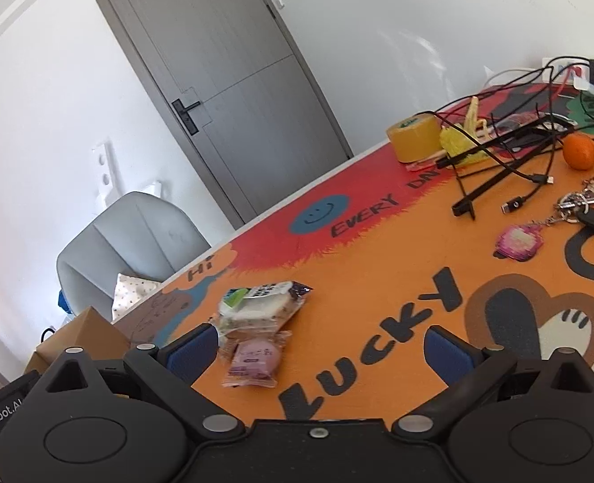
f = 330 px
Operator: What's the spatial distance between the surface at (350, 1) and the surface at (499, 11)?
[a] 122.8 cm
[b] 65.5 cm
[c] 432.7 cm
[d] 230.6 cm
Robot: [b] 65.5 cm
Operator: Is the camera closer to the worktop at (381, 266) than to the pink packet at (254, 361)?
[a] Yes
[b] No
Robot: [b] No
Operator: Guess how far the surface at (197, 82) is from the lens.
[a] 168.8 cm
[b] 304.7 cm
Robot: [a] 168.8 cm
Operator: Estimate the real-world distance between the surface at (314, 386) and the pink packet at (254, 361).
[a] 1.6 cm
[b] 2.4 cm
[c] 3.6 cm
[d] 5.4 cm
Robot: [d] 5.4 cm
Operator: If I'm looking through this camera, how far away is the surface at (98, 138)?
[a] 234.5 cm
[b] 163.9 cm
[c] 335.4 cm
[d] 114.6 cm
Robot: [b] 163.9 cm
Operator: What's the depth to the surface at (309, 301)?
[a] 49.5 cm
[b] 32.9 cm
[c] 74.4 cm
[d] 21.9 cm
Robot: [b] 32.9 cm
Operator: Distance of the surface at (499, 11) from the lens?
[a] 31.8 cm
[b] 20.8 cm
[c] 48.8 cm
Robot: [c] 48.8 cm
